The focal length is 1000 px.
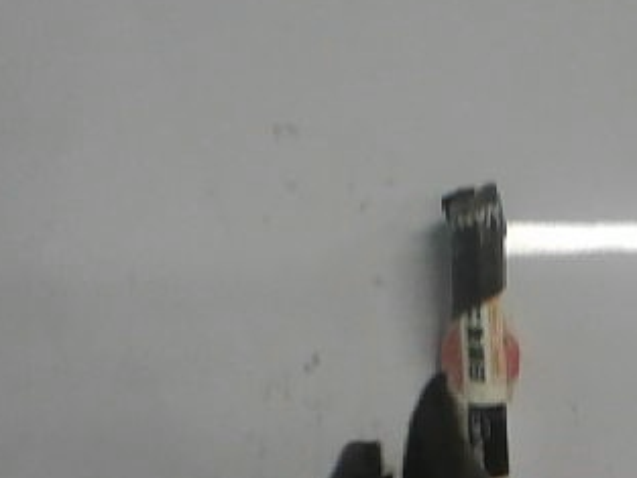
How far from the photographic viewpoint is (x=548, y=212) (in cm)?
37.5

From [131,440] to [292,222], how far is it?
0.10m

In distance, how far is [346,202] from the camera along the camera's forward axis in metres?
0.38

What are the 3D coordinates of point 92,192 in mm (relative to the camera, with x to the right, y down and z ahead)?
(-86, -18, 395)

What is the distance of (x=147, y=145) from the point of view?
15.47 inches

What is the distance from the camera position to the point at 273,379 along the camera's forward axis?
0.39 meters

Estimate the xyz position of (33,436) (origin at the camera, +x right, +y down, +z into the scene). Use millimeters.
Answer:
(-109, 76, 396)

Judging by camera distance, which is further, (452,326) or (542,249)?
(542,249)

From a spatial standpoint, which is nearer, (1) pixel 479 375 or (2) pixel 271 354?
(1) pixel 479 375

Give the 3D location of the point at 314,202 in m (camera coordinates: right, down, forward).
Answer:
(-0.001, -0.014, 0.385)

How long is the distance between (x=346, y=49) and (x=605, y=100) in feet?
0.33

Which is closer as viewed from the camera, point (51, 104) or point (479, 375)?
point (479, 375)

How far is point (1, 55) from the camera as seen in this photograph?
399 millimetres

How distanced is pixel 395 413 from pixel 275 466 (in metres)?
0.05

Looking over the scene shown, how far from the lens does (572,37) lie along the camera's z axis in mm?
375

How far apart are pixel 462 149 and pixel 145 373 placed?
0.15 metres

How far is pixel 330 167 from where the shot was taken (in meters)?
0.39

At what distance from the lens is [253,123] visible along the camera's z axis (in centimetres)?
38.8

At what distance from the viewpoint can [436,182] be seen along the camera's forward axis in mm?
380

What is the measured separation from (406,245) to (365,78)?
2.58 inches

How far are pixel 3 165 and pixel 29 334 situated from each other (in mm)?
66
